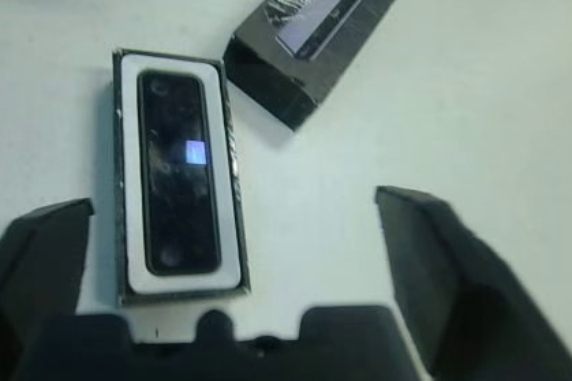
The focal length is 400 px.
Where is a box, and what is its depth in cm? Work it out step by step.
Position in the image: (175, 279)
Edge pixels: (121, 175), (236, 167)
Apparent size = √((236 - 121)² + (175 - 167)²) = 115 px
Actual size ≈ 4.5 cm
Depth = focal length · actual size / apparent size = 400 · 4.5 / 115 = 15.7 cm
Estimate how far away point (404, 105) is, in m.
0.237
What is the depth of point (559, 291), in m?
0.229
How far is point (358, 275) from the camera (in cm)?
19.2
